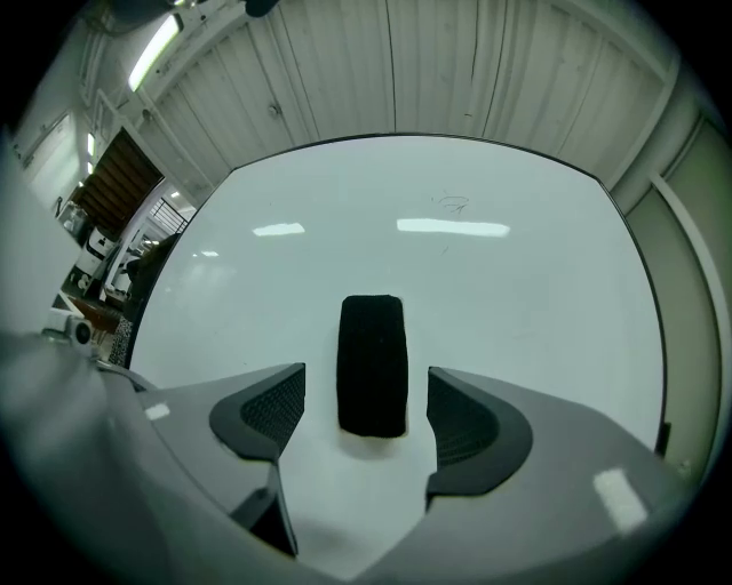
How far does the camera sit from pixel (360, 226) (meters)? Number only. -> 0.206
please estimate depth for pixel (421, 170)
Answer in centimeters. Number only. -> 23.0
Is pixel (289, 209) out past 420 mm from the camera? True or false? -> false
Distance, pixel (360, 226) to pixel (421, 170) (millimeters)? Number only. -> 142
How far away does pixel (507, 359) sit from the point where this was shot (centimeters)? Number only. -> 12.0
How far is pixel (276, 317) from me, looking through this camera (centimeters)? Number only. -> 18.3
